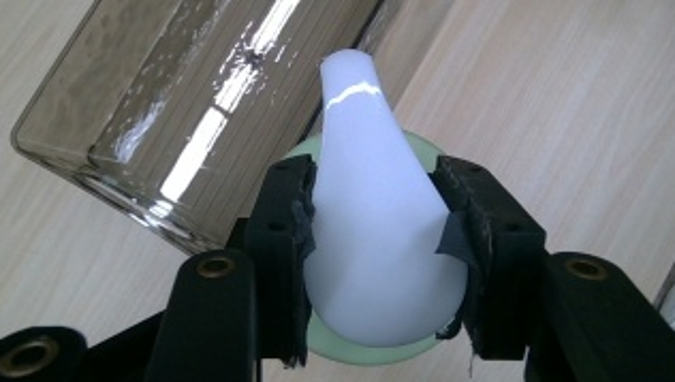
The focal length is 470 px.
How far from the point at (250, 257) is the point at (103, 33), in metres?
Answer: About 0.277 m, straight-line.
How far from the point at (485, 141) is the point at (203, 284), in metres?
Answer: About 0.299 m, straight-line.
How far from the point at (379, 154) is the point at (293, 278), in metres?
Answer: About 0.044 m, straight-line.
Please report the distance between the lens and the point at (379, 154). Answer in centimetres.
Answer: Somewhere near 11.2 cm.
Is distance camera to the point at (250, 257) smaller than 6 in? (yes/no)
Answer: yes
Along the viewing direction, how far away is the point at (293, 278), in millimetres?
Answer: 79 mm, roughly.
